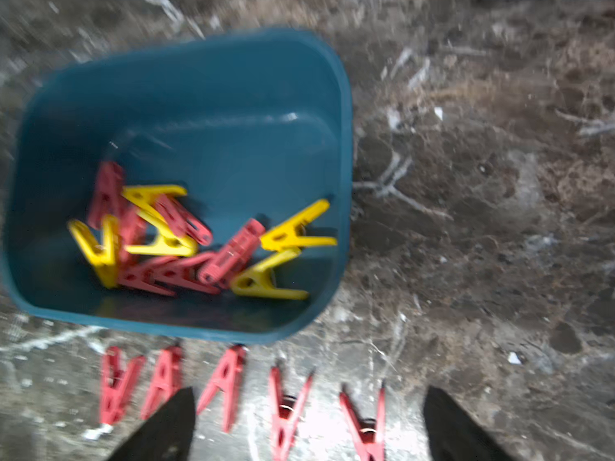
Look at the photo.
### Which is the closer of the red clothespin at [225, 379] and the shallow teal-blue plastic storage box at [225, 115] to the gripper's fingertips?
red clothespin

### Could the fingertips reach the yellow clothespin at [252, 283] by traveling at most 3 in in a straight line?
no

